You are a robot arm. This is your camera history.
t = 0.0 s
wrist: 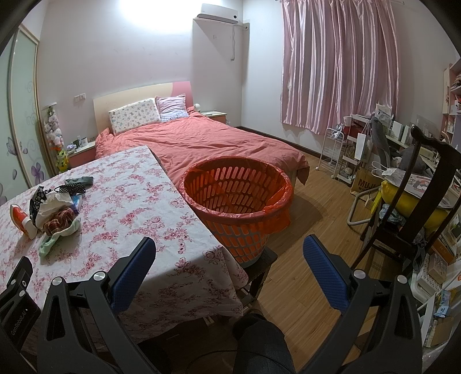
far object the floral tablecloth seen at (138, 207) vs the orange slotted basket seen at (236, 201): The orange slotted basket
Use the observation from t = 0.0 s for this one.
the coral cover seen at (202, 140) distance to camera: 1449 mm
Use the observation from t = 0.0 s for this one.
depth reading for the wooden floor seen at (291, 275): 883 mm
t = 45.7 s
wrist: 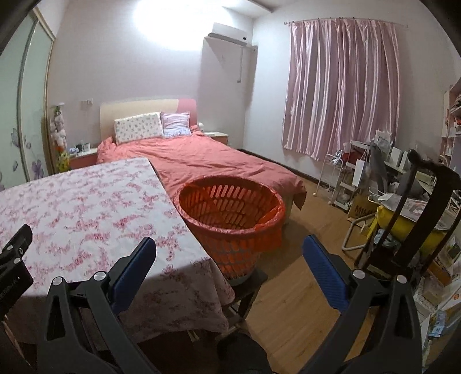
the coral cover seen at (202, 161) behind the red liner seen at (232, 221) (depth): 860 mm
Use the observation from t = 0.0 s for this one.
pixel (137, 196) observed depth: 345 mm
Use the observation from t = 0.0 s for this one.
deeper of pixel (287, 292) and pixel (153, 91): Pixel (153, 91)
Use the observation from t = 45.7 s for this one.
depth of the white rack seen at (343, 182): 1718 mm
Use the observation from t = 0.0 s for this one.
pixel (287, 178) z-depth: 418 mm
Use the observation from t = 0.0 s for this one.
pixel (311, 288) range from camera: 797 mm
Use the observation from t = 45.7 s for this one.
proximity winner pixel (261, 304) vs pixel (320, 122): Pixel (261, 304)
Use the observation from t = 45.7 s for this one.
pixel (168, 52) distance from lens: 1937 mm
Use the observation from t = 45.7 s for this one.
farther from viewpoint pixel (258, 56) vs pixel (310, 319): Pixel (258, 56)
